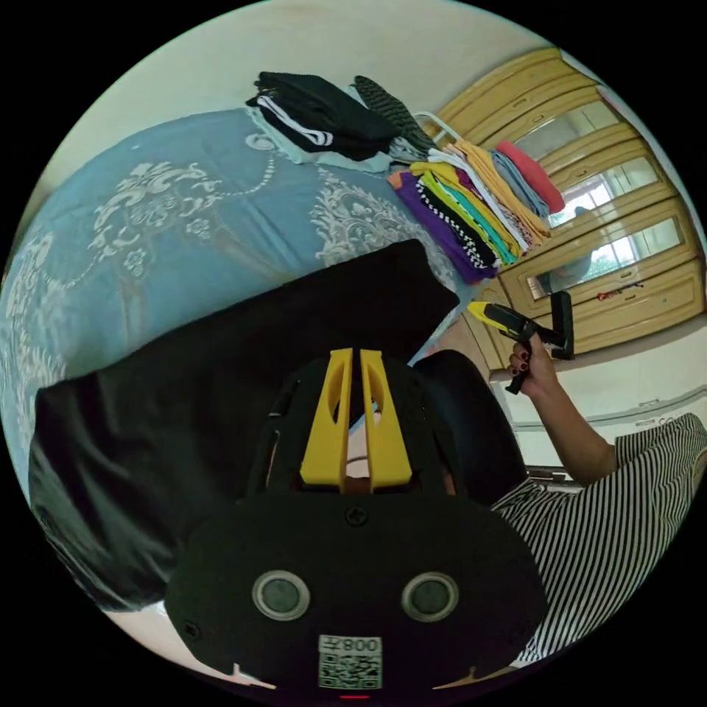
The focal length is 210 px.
**How distant is the spot at pixel (346, 292) from the spot at pixel (484, 243)? Measure in cm. Just the number.**
55.5

**The spot at pixel (392, 485) to the spot at pixel (466, 324), how far? Measure in cm. Just the number.**
226.6

**Between the spot at pixel (304, 178) and the spot at pixel (393, 270), what's the distance? Measure in cm. Just the number.**
36.4

**Estimate the distance between the camera and the spot at pixel (466, 324). Measure in cm. Just the number.**
197.0

**Check the photo: how much farther is the spot at pixel (177, 334) than the spot at pixel (392, 485)? Measure in cm. Just the number.**
16.8

**What is the depth value of the spot at pixel (304, 178)? Measure in cm. Just the number.**
41.9

**How far off is the spot at pixel (484, 243) from whoever took this picture? Measure in cm. Just the number.**
54.9

